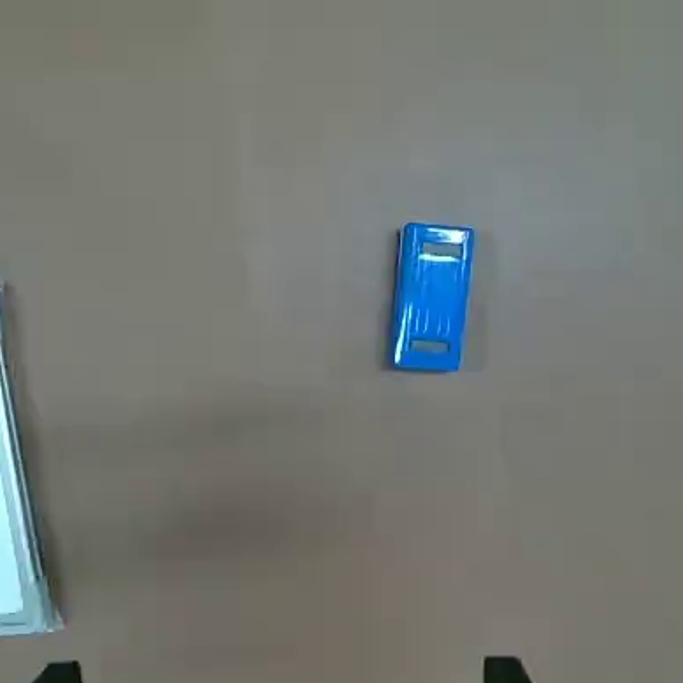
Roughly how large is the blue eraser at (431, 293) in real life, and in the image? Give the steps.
True size ~ 10.7 cm
Opposite edges: (425, 369), (438, 225)
Apparent size = sqrt((438 - 425)**2 + (369 - 225)**2) = 145 px
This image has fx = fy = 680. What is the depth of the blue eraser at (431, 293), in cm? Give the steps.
Distance = focal length * true size / apparent size = 680 * 10.7 / 145 = 50.2 cm
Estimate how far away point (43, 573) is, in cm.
57.7
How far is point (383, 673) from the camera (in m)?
0.599
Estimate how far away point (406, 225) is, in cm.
50.8
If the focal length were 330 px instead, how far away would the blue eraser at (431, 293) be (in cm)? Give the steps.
Distance = focal length * true size / apparent size = 330 * 10.7 / 145 = 24.4 cm
